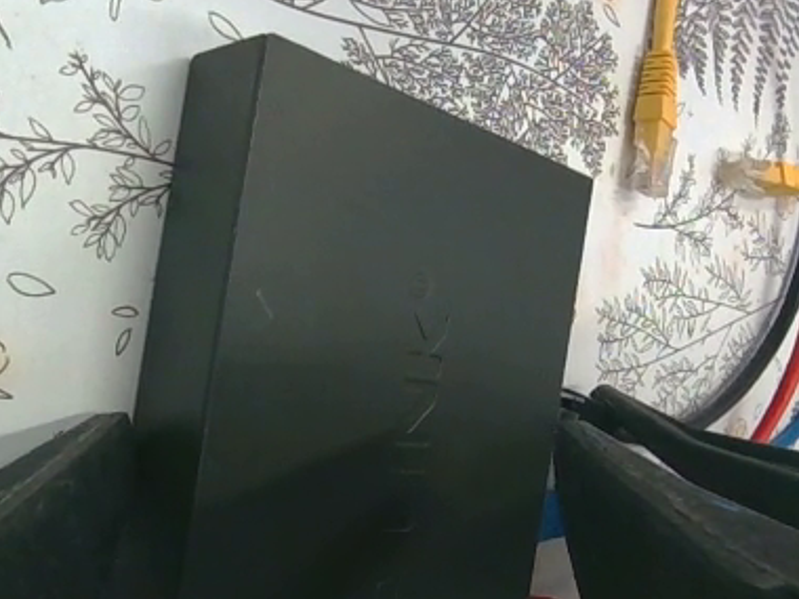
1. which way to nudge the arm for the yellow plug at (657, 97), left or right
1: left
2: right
2
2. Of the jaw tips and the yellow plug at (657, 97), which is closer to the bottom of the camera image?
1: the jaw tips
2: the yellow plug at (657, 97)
1
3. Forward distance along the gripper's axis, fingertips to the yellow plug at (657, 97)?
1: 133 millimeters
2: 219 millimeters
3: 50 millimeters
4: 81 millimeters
1
